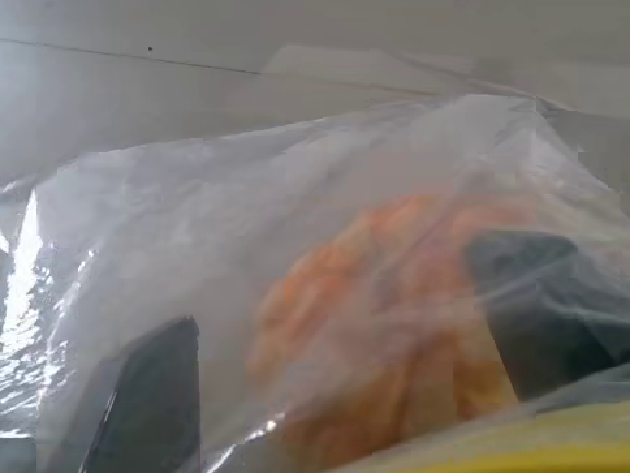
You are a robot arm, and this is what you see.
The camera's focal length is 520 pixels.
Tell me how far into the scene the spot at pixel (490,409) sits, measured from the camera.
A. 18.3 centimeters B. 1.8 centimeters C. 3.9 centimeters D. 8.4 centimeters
D. 8.4 centimeters
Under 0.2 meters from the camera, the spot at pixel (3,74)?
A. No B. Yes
A. No
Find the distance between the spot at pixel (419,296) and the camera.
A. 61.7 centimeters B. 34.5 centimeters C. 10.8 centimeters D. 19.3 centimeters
C. 10.8 centimeters
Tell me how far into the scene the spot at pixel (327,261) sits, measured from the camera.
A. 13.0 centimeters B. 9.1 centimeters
A. 13.0 centimeters
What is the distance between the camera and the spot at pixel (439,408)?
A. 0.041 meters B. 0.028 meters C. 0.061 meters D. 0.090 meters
D. 0.090 meters
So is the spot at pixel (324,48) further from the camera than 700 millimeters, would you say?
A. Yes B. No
B. No
